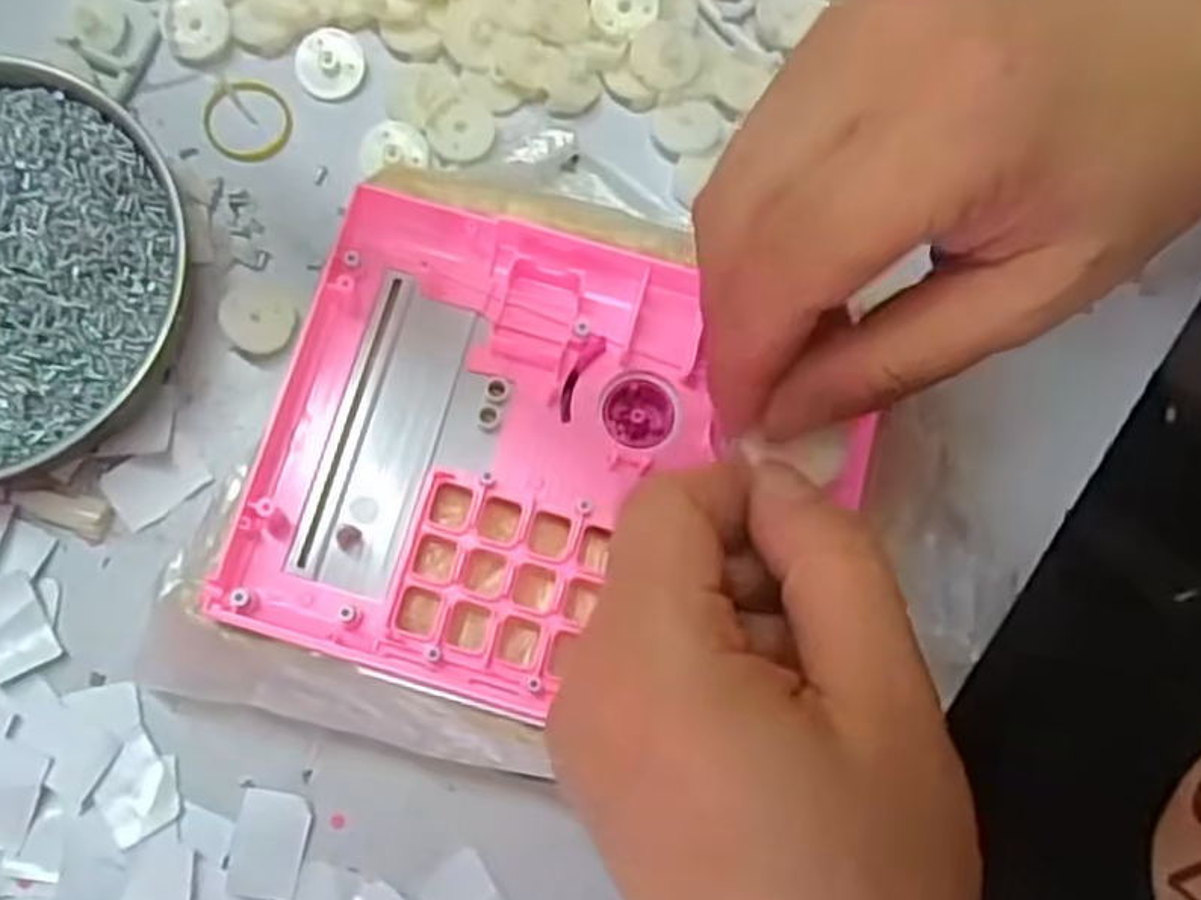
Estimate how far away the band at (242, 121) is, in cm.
34.1
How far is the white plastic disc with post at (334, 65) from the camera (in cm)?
34.3
